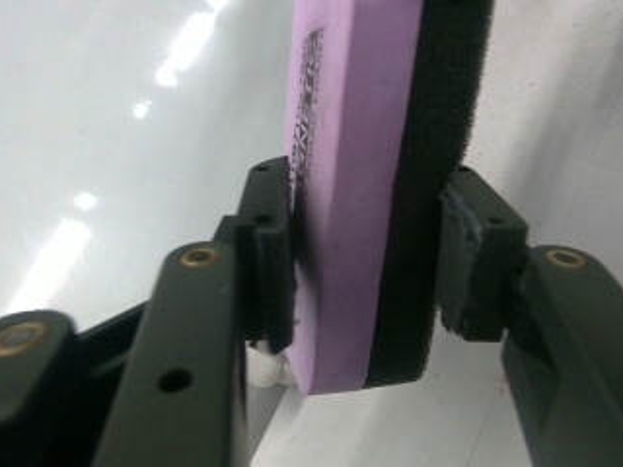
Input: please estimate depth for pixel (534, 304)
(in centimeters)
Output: It's roughly 6.8 cm from the lens.
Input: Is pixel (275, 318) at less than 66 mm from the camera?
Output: no
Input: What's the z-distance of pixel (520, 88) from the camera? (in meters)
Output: Roughly 0.190 m from the viewpoint.
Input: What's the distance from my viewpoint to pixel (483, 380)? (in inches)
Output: Around 5.8 in.
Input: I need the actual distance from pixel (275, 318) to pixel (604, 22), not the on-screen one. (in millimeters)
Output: That's roughly 201 mm.
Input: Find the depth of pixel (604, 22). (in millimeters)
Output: Approximately 181 mm.
